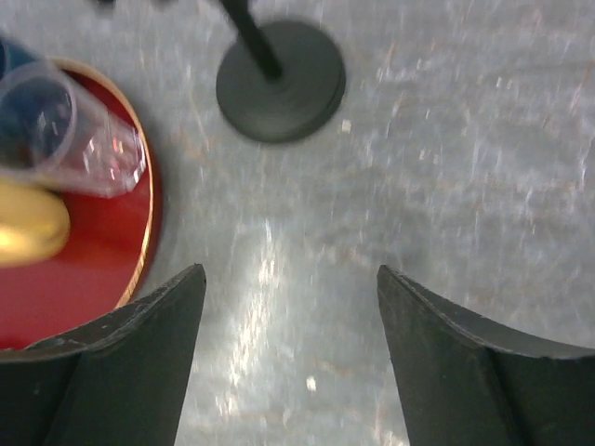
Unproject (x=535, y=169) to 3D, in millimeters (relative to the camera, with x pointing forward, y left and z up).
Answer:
(258, -171, 39)

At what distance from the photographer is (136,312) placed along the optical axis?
96mm

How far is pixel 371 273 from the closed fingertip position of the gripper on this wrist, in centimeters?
14.1

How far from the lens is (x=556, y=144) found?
256 mm

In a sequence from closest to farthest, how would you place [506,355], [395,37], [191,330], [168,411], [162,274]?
1. [506,355]
2. [168,411]
3. [191,330]
4. [395,37]
5. [162,274]

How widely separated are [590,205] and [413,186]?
0.386ft

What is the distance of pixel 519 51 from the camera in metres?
0.271

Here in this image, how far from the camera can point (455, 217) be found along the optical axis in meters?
0.266

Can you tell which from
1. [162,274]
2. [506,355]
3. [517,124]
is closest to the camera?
[506,355]

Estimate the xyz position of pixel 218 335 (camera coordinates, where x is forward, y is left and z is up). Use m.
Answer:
(0.299, 0.063, -0.092)

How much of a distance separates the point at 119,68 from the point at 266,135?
0.607 feet

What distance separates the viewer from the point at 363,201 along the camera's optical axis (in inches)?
11.20

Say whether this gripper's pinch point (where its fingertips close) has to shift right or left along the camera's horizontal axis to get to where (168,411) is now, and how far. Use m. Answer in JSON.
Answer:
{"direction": "left", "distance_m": 0.036}

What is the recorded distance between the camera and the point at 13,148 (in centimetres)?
28.7

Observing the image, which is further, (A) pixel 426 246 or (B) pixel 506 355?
(A) pixel 426 246

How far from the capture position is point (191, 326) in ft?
0.428

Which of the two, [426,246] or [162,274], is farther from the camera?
[162,274]

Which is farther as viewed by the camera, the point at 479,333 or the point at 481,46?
the point at 481,46

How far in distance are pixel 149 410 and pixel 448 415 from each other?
0.073 metres

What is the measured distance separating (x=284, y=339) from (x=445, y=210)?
0.516 feet

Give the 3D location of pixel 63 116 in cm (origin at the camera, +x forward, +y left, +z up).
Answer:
(30.5, 19.7, 9.1)

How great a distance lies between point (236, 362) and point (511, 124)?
27.9cm

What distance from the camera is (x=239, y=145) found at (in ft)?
1.040

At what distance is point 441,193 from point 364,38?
145 millimetres

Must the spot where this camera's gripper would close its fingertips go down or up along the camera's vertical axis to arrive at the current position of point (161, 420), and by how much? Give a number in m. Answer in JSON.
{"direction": "down", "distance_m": 0.034}

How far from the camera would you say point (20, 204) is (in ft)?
0.946

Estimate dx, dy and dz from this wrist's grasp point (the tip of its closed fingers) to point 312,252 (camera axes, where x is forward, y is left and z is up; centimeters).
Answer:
(14.0, -1.5, -0.2)
